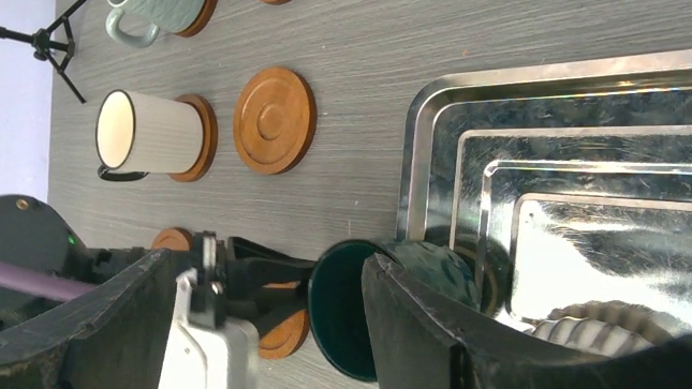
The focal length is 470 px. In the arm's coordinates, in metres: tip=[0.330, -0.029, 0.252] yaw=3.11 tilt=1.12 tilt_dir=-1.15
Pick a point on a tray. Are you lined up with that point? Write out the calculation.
Tray: at (597, 247)
Where the gripper would land if it went straight down: (501, 248)
Offset right in the picture ≈ 0.058 m
Offset up in the picture ≈ 0.001 m
Picture right, in the arm's axes = (cos(yaw), sin(yaw)) = (cos(3.11), sin(3.11)) = (-1.000, 0.032)
Picture up, in the arm's axes = (-sin(yaw), cos(yaw)) = (-0.032, -1.000)
Move = offset right × picture right + offset up × picture up = 0.058 × (-1.000, 0.032) + 0.001 × (-0.032, -1.000) = (-0.058, 0.001) m
Target = tip + move = (0.330, -0.029) + (-0.058, 0.001) = (0.272, -0.028) m
Length of the move = √((-0.058)² + 0.001²) = 0.058 m
Lined up (within 0.02 m)? 0.058 ≥ 0.02, so no
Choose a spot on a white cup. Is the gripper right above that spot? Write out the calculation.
White cup: at (148, 126)
Where the gripper would land if it went straight down: (501, 248)
Offset right in the picture ≈ -0.323 m
Offset up in the picture ≈ 0.124 m
Picture right, in the arm's axes = (cos(yaw), sin(yaw)) = (cos(3.11), sin(3.11)) = (-1.000, 0.032)
Picture up, in the arm's axes = (-sin(yaw), cos(yaw)) = (-0.032, -1.000)
Move = offset right × picture right + offset up × picture up = -0.323 × (-1.000, 0.032) + 0.124 × (-0.032, -1.000) = (0.319, -0.134) m
Target = tip + move = (0.330, -0.029) + (0.319, -0.134) = (0.649, -0.163) m
Length of the move = √(0.319² + (-0.134)²) = 0.346 m
Lined up (within 0.02 m)? 0.346 ≥ 0.02, so no
